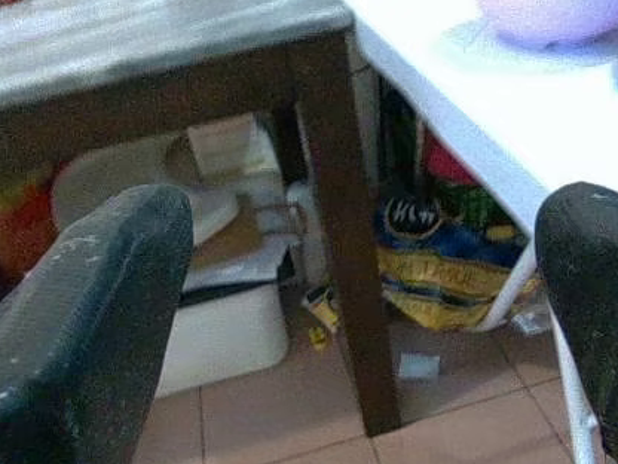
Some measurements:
Checking: how far is the spot at pixel [568, 287] from my camera right now, in cm?
9.0 centimetres, roughly.

What's the additional depth of the spot at pixel [522, 208] compared with the spot at pixel [569, 272], in cm?
It's 19.7 centimetres deeper.

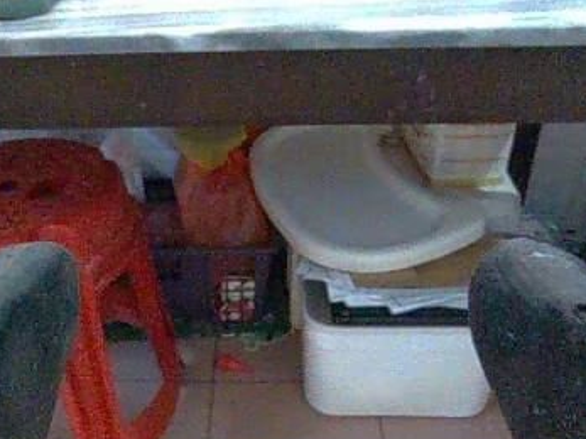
Checking: how far is the spot at pixel [341, 250] from my camera right now, in cm?
99.8 centimetres, roughly.

What's the additional depth of the spot at pixel [168, 367] compared with the spot at pixel [385, 108], in cm?
It's 45.9 centimetres deeper.

